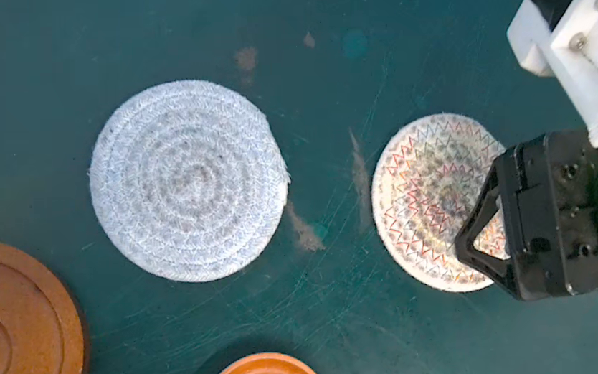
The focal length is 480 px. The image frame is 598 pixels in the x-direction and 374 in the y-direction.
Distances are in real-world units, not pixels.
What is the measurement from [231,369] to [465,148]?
0.19 m

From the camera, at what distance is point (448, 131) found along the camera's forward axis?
0.31 m

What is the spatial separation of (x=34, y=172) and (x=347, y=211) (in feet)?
0.56

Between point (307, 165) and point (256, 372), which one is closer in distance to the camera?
point (256, 372)

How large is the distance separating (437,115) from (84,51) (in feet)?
0.68

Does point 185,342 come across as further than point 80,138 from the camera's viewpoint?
No

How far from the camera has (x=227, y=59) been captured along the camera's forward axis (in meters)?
0.31

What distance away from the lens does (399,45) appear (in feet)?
1.08

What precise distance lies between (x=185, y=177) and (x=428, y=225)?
0.14 metres

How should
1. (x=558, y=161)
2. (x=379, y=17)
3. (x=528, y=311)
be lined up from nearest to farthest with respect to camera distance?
1. (x=558, y=161)
2. (x=528, y=311)
3. (x=379, y=17)

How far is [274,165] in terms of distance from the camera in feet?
0.96

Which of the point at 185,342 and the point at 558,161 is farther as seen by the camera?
the point at 185,342

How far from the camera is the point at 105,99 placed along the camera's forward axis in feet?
0.99

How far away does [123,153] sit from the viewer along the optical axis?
0.29m

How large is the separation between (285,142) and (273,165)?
0.02 meters

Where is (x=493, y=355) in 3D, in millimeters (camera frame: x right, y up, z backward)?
(122, -98, -278)

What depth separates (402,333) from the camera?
0.28m

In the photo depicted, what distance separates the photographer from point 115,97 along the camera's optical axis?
0.988 ft

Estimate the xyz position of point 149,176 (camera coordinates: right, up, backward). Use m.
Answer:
(-0.079, 0.002, -0.284)

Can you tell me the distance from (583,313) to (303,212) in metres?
0.20

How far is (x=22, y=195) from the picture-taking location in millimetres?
281

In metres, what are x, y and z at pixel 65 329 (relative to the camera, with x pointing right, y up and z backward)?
(-0.116, -0.069, -0.253)

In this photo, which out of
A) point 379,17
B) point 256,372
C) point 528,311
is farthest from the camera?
point 379,17
